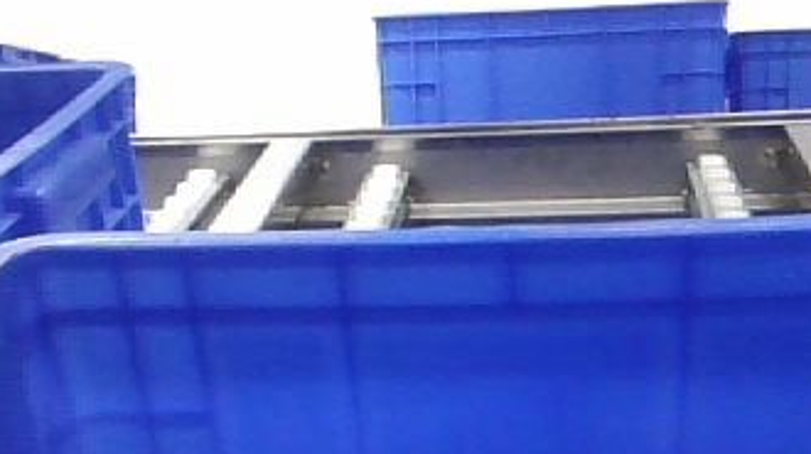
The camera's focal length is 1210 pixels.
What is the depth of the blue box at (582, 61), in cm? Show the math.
Real span ~ 41.8 cm
Endpoints: (381, 70), (722, 56)
Apparent span = sqrt((722 - 381)**2 + (70 - 56)**2) = 341 px
Depth = focal length * real span / apparent span = 1210 * 41.8 / 341 = 148.3 cm
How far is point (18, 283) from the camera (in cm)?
49.4
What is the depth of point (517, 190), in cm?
116.3
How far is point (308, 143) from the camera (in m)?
1.15
